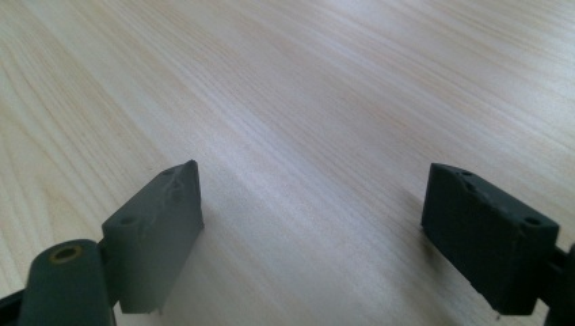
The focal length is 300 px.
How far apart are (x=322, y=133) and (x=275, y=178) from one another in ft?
0.097

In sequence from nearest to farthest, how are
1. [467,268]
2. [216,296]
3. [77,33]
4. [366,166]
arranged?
[467,268], [216,296], [366,166], [77,33]

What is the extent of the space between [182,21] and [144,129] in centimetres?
7.3

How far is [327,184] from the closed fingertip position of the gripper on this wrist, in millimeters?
10

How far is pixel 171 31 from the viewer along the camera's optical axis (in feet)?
0.523

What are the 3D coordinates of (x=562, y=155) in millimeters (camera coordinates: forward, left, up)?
(126, -118, 3)

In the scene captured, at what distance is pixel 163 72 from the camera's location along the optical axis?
145 mm

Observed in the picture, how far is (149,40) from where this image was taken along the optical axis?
15.6cm

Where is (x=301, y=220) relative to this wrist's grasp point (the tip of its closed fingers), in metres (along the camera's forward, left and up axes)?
(-0.001, 0.003, -0.015)

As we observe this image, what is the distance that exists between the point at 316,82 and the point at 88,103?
0.108 m

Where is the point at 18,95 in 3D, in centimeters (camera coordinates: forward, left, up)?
(13.7, 12.5, 3.1)

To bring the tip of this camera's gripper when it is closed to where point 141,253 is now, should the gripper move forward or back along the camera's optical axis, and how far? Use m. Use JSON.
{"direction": "back", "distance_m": 0.051}

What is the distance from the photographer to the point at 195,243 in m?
0.107

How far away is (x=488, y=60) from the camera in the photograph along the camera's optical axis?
0.503ft

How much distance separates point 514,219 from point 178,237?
0.261 ft

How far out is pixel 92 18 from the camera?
6.35 inches

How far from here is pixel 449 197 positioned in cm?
8.2

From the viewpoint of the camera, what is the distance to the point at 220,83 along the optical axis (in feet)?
0.466

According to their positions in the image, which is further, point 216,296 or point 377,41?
point 377,41

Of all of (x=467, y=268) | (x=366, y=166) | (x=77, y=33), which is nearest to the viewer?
(x=467, y=268)

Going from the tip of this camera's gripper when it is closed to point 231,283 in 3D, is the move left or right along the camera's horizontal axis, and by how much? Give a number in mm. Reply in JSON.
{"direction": "left", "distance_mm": 28}

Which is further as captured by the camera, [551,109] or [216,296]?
[551,109]

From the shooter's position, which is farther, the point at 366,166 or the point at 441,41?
the point at 441,41

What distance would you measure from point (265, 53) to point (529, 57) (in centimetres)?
14.0

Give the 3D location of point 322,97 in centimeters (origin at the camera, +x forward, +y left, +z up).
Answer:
(14.0, -1.7, 3.1)

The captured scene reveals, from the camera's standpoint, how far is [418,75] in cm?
14.7
